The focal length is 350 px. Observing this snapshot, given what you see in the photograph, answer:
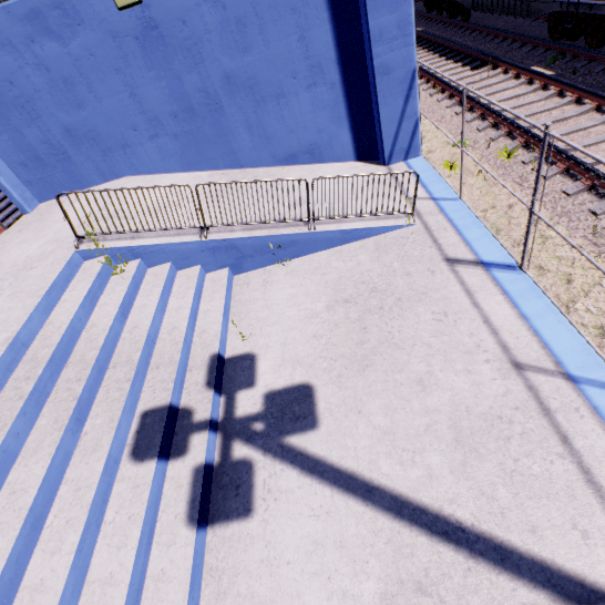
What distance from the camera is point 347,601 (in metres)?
3.13

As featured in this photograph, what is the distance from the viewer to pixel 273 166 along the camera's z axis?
9.70 metres

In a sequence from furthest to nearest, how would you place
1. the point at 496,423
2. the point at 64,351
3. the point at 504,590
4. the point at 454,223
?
1. the point at 454,223
2. the point at 64,351
3. the point at 496,423
4. the point at 504,590

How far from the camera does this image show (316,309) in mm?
6128

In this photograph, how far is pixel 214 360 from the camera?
5593 millimetres

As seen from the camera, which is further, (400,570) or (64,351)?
(64,351)

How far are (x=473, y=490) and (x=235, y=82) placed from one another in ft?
29.9

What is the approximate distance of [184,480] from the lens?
425 centimetres

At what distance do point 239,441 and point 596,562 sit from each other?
386cm

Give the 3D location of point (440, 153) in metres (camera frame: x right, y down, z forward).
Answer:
(3.59, -3.83, 9.15)

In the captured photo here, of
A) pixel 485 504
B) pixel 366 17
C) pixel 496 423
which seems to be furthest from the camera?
pixel 366 17

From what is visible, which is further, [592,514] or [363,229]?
[363,229]

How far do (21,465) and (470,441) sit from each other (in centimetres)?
512

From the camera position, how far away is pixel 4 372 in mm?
4988

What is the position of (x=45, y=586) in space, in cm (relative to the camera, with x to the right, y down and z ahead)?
(-239, 267, 335)

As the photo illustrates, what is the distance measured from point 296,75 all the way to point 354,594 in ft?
31.2

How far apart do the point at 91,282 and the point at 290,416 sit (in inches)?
171

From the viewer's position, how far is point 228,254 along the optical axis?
23.9 ft

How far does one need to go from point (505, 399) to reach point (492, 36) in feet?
59.1

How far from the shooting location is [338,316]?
586 cm

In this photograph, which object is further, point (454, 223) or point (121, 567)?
point (454, 223)

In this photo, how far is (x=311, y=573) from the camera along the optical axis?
337 cm

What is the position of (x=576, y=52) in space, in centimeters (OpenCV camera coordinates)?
(867, -784, 1104)
